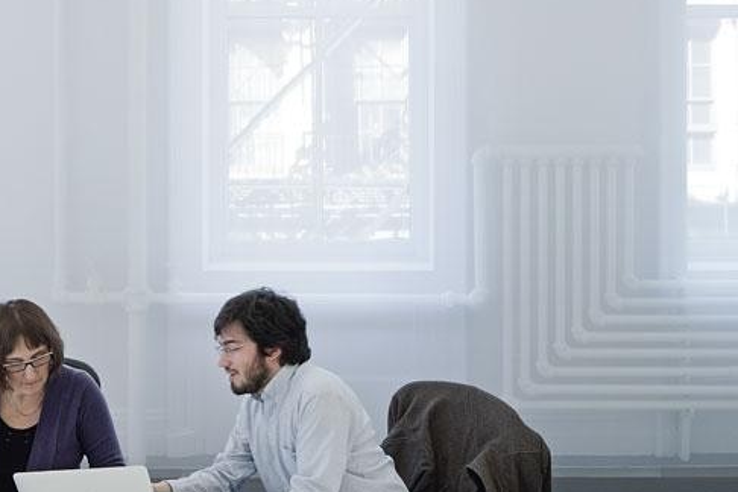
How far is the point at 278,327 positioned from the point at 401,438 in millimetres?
593

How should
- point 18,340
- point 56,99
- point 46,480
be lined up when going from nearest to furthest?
point 46,480 → point 18,340 → point 56,99

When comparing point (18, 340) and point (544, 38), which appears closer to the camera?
point (18, 340)

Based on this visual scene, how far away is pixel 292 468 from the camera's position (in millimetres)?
2882

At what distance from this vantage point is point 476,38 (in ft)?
16.3

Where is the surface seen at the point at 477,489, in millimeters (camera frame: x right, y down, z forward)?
(244, 551, 2938)

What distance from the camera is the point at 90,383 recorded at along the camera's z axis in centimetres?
310

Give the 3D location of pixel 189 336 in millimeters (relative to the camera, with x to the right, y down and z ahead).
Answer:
(-705, 354, 5007)

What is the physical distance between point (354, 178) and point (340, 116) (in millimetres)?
250

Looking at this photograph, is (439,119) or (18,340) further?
(439,119)

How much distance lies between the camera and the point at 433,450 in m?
3.16

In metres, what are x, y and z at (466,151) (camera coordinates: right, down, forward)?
(0.38, -0.37, 5.01)

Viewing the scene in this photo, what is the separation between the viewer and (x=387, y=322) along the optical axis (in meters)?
5.04

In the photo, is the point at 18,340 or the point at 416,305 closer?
the point at 18,340

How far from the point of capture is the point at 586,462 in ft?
16.8

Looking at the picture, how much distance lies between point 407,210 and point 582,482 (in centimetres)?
124

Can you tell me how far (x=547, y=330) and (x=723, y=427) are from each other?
0.80 metres

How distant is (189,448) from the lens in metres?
4.99

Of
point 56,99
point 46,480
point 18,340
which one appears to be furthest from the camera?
point 56,99

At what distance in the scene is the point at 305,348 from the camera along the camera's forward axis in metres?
2.89

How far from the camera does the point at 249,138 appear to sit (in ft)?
16.4

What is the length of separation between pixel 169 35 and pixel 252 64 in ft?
1.12

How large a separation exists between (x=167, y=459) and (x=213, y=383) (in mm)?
343
